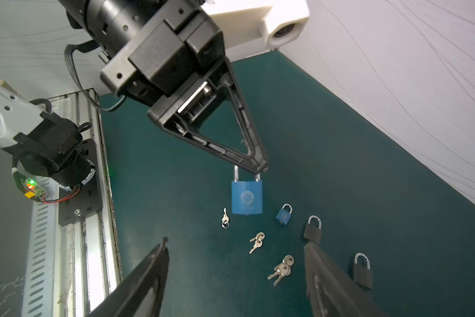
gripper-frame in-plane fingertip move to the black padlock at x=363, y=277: right: 21.9 cm, then down: 23.9 cm
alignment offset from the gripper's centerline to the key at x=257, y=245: right: 4.1 cm, then down: 21.8 cm
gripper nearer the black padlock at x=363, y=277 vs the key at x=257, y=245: the key
